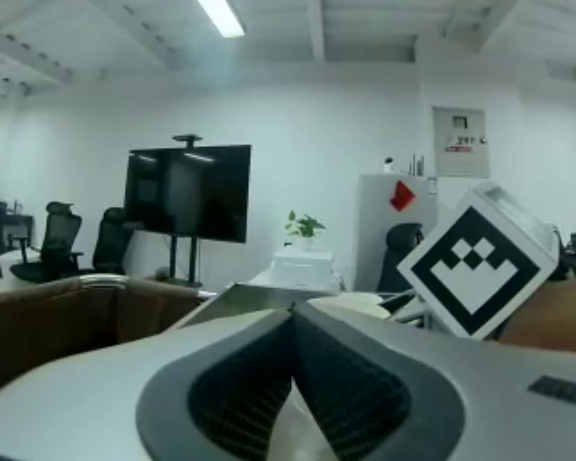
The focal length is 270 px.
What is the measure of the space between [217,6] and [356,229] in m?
1.74

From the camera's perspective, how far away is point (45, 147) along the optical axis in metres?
2.95

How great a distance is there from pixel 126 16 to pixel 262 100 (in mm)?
1528

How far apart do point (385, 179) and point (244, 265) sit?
4.765 feet

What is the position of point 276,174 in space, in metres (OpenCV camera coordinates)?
(-0.106, -0.507, 2.392)

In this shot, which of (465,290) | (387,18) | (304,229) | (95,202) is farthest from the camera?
(95,202)

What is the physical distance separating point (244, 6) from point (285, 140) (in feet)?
4.08

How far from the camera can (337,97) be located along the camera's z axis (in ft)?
7.38

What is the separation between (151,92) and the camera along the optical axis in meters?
2.61

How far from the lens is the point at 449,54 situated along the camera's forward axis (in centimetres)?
184.7

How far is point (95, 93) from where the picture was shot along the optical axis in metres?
2.76

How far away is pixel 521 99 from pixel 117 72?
4.59m

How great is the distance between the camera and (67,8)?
1.53m

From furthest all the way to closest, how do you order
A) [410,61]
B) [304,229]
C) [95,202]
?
[95,202] → [410,61] → [304,229]

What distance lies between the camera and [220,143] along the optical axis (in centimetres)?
248.0

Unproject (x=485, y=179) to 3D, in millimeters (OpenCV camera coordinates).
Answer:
(1605, -354, 1872)

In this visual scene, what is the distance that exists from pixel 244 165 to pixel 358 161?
1.02m

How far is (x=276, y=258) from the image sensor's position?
1.42 m

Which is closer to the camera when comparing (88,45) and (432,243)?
(432,243)

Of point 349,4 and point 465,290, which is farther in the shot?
point 349,4

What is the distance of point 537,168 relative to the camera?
6.036 ft

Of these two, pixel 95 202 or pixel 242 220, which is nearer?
pixel 242 220

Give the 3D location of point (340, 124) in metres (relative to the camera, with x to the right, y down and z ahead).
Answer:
(0.480, -0.947, 2.260)
